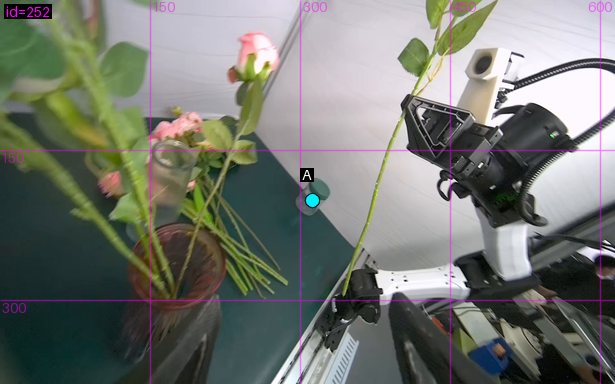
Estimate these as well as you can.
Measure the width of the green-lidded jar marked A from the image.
3.2 inches
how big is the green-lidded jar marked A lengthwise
5.1 inches
